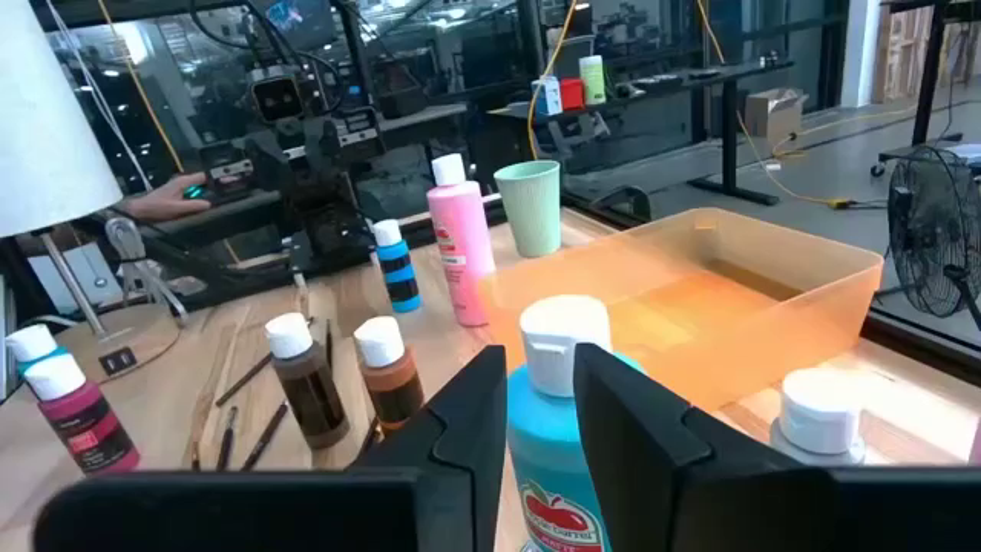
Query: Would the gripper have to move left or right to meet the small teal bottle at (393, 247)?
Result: left
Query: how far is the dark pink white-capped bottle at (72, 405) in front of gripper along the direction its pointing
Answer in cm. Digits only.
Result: 19.5
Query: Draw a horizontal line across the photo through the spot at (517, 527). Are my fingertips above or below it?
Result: above
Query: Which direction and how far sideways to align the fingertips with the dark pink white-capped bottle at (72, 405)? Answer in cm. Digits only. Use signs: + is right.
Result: -31.3
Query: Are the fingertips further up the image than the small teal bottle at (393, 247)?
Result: no
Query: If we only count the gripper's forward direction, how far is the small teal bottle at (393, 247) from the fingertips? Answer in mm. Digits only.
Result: 403
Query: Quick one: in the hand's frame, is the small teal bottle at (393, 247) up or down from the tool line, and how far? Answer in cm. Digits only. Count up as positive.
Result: -9.9
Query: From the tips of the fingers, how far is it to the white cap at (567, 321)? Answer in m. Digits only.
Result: 0.039
